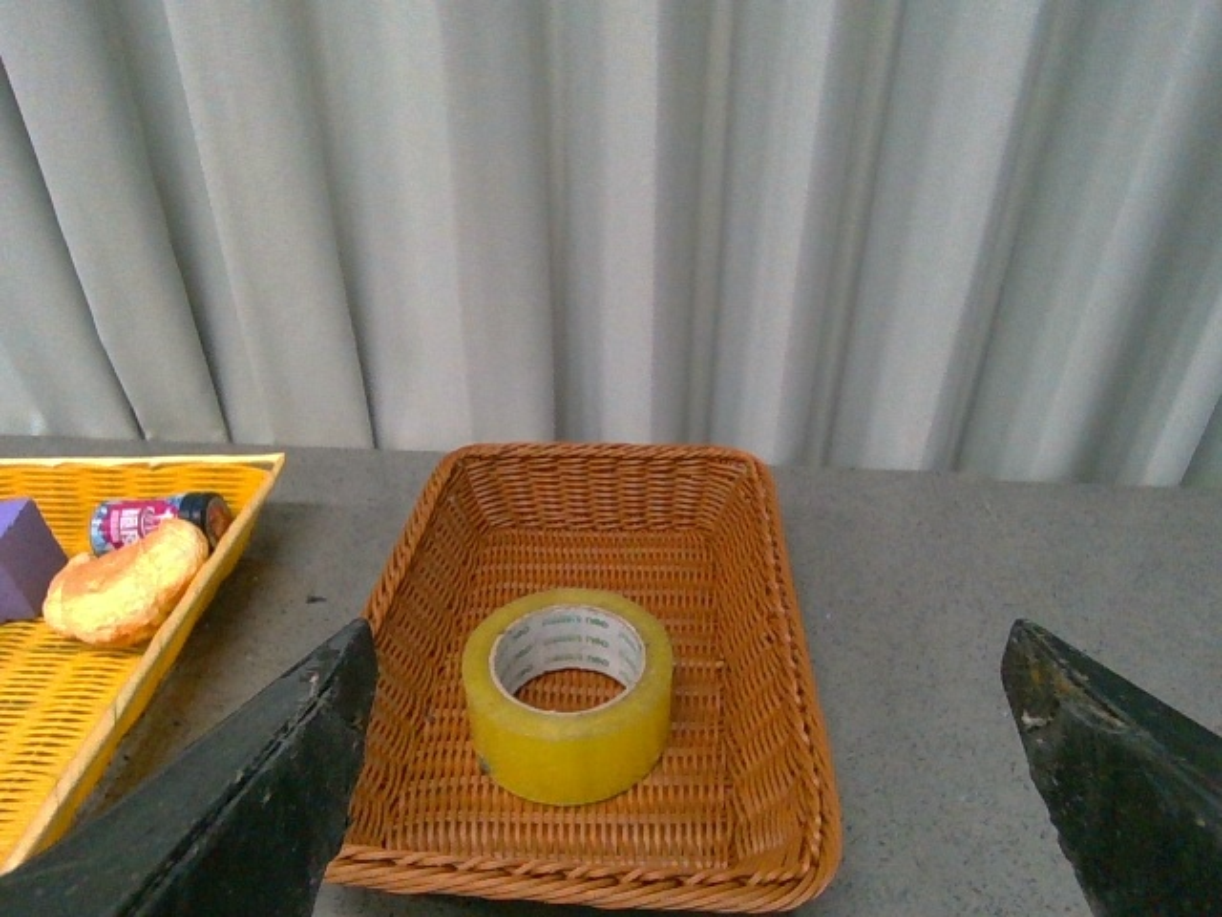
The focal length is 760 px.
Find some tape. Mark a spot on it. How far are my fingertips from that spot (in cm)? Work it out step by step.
Where the fingertips would meet: at (671, 638), depth ≈ 10.0 cm
Tape: at (573, 747), depth ≈ 35.7 cm
Ahead = object depth − fingertip depth = 35.7 − 10.0 = 25.7 cm
Right of the fingertips ≈ -2.6 cm
Down from the fingertips ≈ 10.9 cm
Total distance = √(ahead² + right² + down²) = √(25.7² + (-2.6)² + 10.9²) = 28.0 cm
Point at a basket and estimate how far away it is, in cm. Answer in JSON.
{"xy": [594, 501], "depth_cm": 58.9}
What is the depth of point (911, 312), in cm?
63.5
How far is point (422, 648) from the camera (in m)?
0.457
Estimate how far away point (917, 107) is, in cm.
56.8
